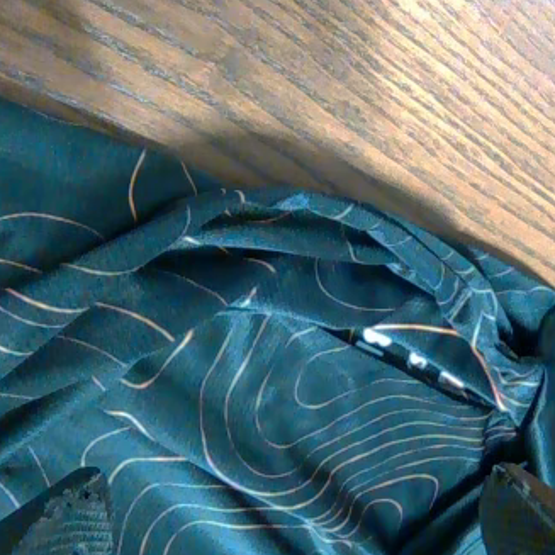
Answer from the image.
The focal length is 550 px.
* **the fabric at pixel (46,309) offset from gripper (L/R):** Left by 2.9 in
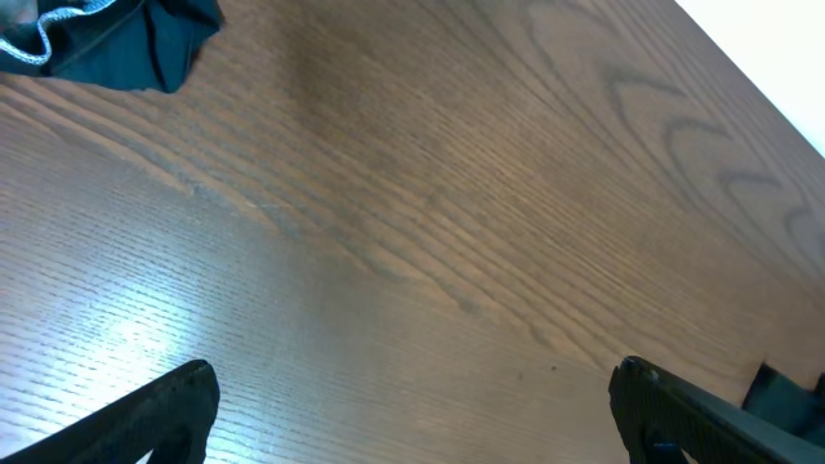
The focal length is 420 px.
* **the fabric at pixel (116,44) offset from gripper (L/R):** Left by 6.3 in
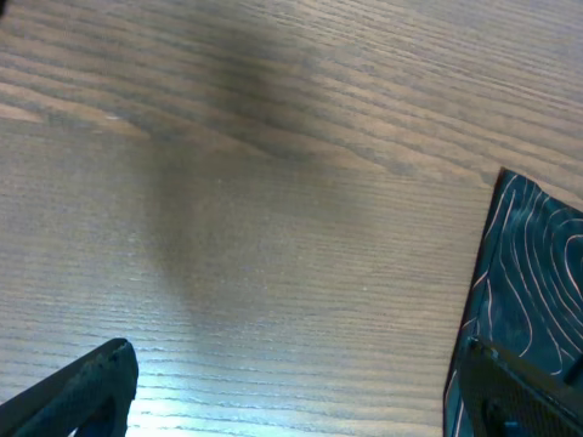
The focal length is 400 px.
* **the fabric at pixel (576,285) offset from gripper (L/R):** Right by 8.7 in
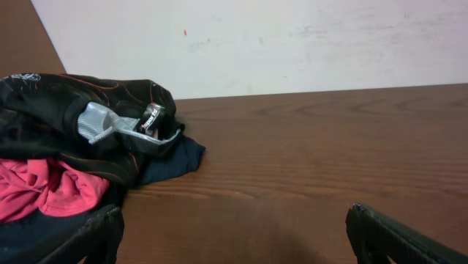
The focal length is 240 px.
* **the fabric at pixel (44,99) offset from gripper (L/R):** Left by 9.1 in
